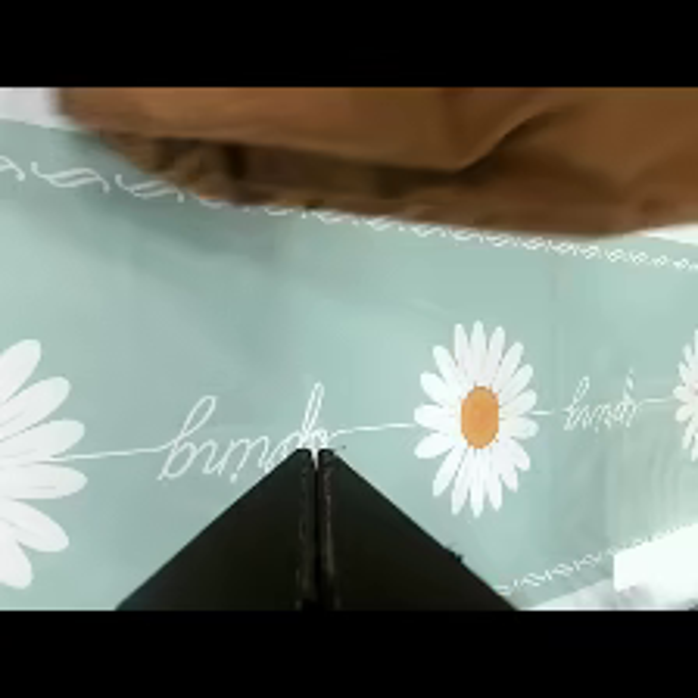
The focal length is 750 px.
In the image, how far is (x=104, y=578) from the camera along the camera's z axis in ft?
1.037

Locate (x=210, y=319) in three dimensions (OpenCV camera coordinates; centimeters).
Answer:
(-5.3, -1.9, 34.6)

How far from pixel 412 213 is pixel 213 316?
14.6 cm

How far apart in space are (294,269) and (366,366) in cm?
6.9

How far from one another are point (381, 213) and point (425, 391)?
0.106 meters

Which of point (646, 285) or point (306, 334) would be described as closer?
point (306, 334)

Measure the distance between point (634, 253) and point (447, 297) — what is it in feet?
0.728

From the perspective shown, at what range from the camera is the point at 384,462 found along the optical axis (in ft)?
1.373

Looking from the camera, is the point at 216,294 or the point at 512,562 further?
the point at 512,562

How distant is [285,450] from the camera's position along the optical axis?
375 millimetres

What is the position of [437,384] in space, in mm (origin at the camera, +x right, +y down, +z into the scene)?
(67, 14, 446)

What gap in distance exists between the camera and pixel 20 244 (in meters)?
0.292

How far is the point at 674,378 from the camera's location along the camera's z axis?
0.629m

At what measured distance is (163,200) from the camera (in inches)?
13.04

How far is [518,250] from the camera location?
1.621ft

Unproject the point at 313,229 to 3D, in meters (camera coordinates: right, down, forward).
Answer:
(-0.006, -0.068, 0.385)

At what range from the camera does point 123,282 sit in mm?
319

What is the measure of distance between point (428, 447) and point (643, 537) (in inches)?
10.58

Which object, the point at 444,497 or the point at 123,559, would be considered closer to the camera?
the point at 123,559

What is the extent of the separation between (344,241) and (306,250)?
0.026m

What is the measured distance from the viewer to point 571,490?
1.759 ft
